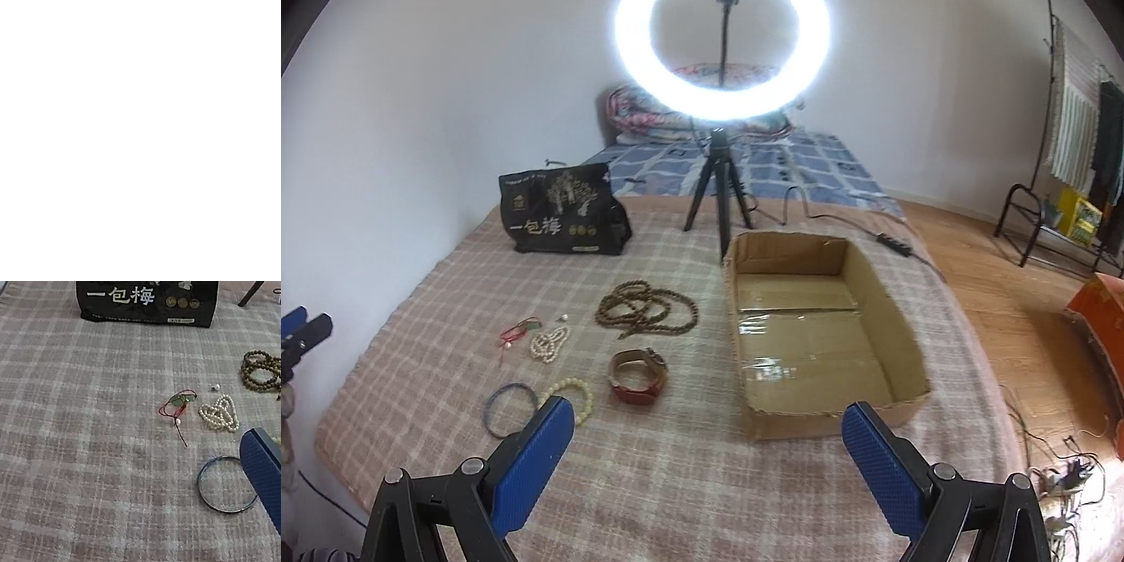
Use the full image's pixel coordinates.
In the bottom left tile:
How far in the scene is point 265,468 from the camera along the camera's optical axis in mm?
96

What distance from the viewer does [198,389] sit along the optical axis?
0.398 m

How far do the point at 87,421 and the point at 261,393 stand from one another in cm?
23.9

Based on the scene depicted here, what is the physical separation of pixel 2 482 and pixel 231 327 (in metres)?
0.442

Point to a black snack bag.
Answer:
[149, 285]

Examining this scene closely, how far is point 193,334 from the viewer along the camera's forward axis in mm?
478

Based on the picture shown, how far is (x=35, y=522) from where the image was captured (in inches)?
10.61

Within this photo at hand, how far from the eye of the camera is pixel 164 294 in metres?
0.456

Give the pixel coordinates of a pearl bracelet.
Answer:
[219,413]

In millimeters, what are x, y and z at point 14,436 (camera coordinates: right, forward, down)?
(-144, 327, 23)

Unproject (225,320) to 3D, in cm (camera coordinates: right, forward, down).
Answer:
(16.0, 51.3, -17.9)

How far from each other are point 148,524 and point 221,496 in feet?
0.264

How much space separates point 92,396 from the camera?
376 millimetres

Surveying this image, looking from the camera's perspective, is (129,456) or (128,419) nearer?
(129,456)

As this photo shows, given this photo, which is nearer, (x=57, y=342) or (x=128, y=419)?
(x=128, y=419)

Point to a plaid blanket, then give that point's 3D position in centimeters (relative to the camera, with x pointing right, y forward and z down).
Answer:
[65,425], at (-8.8, 34.4, 0.7)

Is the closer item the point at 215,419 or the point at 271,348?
the point at 215,419

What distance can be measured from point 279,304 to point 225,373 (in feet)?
1.001

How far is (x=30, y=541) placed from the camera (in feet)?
0.841

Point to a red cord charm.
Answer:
(178, 406)

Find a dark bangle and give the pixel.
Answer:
(226,483)

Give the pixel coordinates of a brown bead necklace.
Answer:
[277, 374]

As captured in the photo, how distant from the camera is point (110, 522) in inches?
10.96
